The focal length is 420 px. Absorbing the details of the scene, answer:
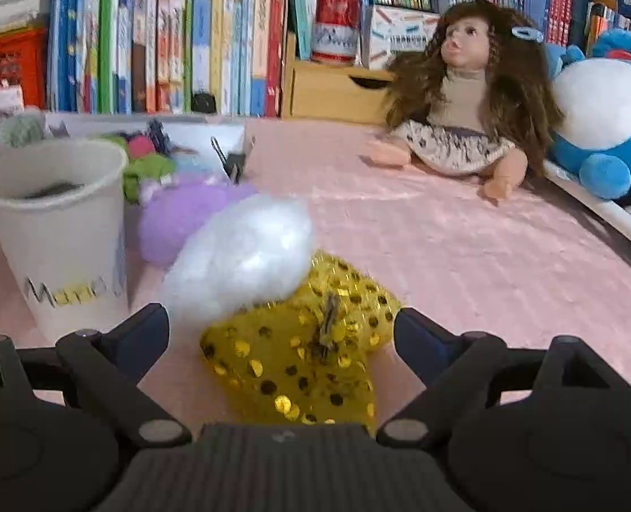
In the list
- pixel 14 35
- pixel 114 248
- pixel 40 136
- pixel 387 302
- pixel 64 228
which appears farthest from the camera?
pixel 14 35

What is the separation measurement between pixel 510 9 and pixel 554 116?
0.152 metres

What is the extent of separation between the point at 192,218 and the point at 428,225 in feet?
0.688

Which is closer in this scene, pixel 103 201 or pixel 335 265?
pixel 103 201

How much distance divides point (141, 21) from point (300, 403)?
583mm

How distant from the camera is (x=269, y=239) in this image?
0.549ft

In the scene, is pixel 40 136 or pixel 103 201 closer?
pixel 103 201

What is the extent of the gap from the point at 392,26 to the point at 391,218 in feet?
1.154

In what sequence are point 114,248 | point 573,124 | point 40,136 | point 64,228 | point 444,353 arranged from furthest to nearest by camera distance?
point 573,124, point 40,136, point 114,248, point 64,228, point 444,353

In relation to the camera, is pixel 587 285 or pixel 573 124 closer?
pixel 587 285

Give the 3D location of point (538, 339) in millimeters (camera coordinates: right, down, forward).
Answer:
(140, 55, 234)

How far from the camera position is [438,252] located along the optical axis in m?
0.311

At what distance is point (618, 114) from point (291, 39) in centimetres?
42.9

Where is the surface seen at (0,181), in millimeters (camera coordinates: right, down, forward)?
(-150, -32, 157)

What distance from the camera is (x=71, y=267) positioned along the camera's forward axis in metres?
0.158

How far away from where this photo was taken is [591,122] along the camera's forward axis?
34.8 cm

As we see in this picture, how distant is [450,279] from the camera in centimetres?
28.4

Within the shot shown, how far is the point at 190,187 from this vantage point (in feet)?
0.678

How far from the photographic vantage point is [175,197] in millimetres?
206

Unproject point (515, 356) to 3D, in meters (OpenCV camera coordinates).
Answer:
(0.045, 0.023, 0.085)

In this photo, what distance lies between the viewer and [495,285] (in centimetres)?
28.1

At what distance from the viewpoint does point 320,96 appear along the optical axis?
0.573 meters

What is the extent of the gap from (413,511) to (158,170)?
0.972 feet
